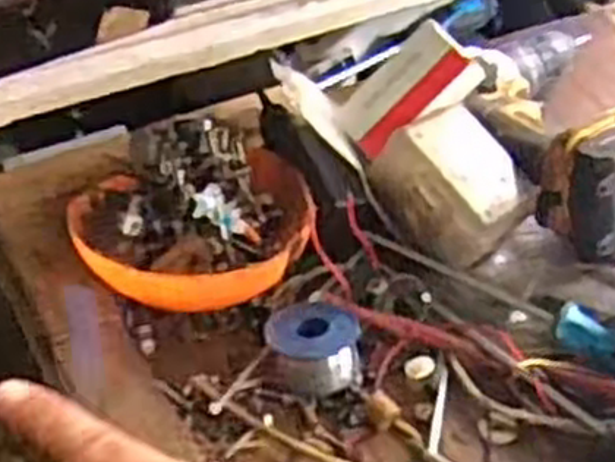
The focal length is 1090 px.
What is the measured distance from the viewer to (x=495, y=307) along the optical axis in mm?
669

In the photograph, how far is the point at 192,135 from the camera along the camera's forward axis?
2.205 ft

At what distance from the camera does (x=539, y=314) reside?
66.1 centimetres

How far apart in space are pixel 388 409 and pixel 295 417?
0.055 meters

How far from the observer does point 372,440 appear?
619 mm

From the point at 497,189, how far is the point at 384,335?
11.5 cm

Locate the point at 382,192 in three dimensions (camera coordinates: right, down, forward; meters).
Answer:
(0.048, -0.024, 0.698)

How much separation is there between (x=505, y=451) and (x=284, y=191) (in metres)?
0.224

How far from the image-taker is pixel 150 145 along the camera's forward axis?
673 millimetres

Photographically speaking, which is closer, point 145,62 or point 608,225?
point 608,225

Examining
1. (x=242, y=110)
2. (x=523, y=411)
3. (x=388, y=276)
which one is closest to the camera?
(x=523, y=411)

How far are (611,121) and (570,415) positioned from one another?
0.183 metres

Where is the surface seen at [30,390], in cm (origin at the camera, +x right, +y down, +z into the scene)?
(-8.1, 4.7, 33.3)

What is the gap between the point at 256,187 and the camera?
71.3 centimetres

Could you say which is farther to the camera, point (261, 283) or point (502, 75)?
point (502, 75)

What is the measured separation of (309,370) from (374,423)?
0.049 meters

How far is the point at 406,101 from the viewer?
703 mm

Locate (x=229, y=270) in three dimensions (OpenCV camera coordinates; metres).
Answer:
(-0.046, 0.023, 0.651)

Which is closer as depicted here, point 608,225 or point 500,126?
point 608,225

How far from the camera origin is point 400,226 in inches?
27.32

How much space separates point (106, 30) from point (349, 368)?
0.934 ft

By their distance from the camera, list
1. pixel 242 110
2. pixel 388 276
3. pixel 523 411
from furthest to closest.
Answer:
pixel 242 110 > pixel 388 276 > pixel 523 411

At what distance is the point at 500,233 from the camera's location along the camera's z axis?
0.674m
